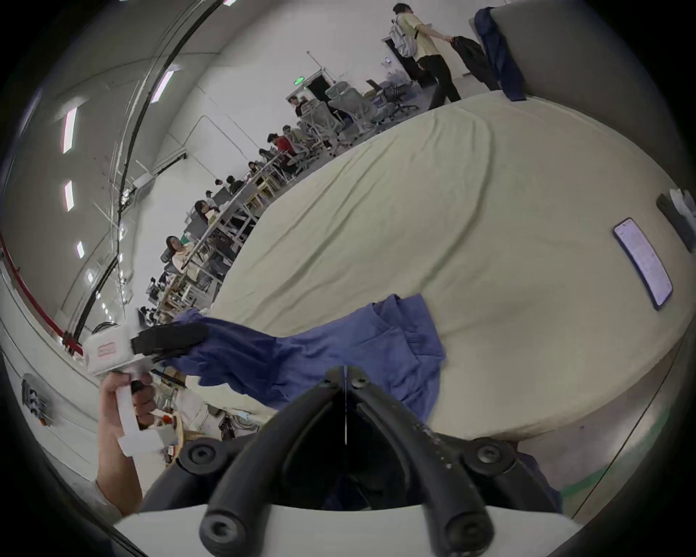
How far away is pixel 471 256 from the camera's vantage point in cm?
30.6

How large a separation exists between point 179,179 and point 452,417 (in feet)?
37.167

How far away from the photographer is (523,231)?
26.2 centimetres

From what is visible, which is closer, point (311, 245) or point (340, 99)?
point (311, 245)

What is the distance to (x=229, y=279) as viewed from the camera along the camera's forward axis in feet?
3.430

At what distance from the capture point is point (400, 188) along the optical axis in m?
0.547

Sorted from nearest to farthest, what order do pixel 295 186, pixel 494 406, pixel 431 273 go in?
pixel 494 406
pixel 431 273
pixel 295 186

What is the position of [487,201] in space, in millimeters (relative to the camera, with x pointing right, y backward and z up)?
(286, -340, 159)

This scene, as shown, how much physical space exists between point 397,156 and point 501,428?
0.848 m

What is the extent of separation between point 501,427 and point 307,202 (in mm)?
1044

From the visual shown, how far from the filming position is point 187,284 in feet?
7.341

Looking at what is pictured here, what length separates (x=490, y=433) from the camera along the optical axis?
0.512 ft

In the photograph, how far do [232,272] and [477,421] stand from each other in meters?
1.240

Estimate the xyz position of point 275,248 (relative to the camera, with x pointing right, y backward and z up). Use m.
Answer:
(-0.311, -0.839, 0.132)

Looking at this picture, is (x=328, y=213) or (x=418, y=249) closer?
(x=418, y=249)

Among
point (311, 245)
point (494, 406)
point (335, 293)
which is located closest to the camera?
point (494, 406)

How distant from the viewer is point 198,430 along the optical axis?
3.945 ft

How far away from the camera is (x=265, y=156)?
16.997 ft

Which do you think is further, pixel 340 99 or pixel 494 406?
pixel 340 99

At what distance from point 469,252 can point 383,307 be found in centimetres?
17.9

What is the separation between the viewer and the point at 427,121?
800 mm

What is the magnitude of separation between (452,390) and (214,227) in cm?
190.6

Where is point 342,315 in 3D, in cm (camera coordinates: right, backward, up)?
(-1.1, -40.5, -7.2)
